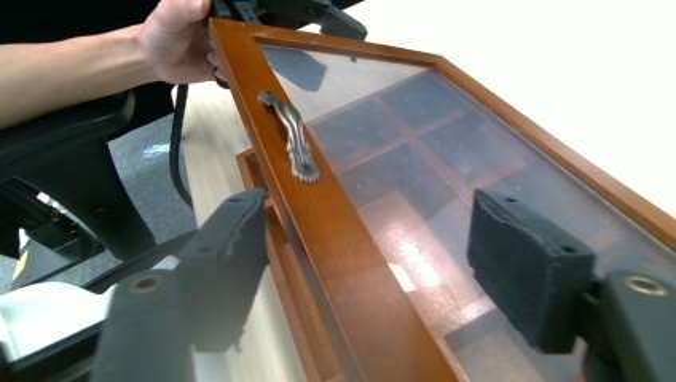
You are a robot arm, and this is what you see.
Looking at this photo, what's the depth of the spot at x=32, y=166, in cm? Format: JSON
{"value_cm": 37.8}
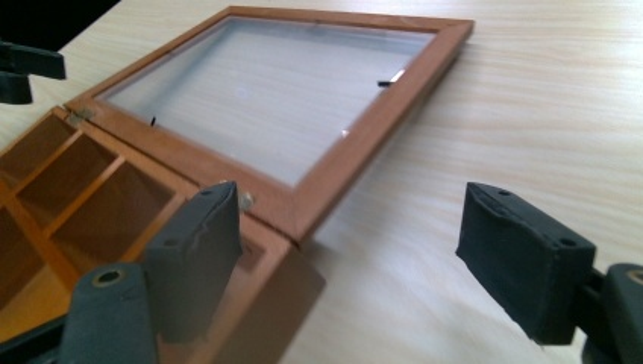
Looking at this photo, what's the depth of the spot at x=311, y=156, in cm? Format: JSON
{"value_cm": 21.7}
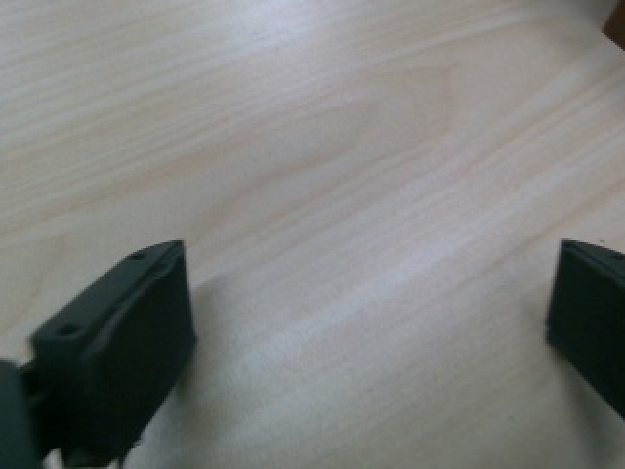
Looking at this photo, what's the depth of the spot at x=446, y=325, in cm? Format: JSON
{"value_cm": 10.0}
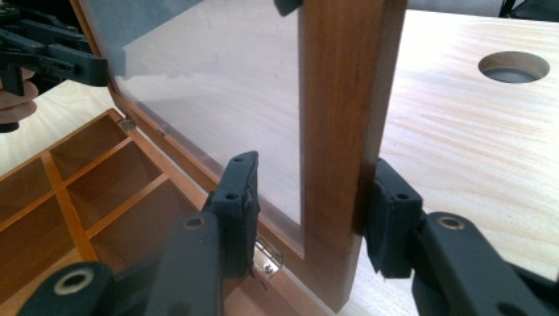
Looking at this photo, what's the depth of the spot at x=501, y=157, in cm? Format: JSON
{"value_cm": 19.6}
